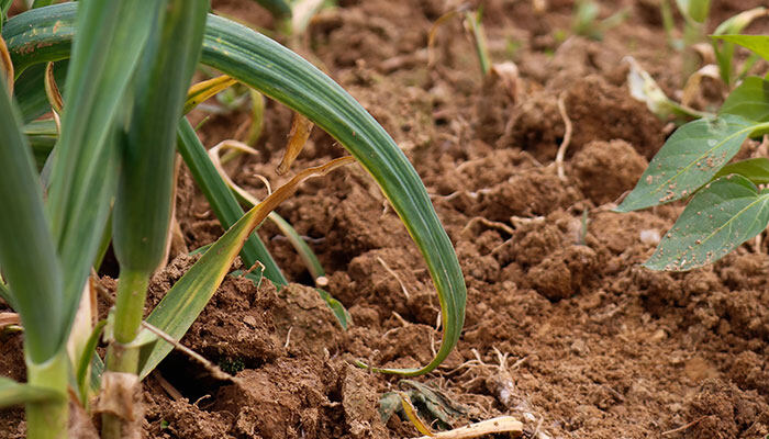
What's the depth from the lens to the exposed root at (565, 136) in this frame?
74.1 cm.
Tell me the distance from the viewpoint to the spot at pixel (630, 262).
64.4 cm.
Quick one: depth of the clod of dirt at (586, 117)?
75.4 cm.
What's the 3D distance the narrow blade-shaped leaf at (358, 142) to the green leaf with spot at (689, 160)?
18.1 cm.
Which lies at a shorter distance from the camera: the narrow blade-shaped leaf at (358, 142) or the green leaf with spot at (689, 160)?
The narrow blade-shaped leaf.
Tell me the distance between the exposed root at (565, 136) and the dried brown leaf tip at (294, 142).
26.7 cm.
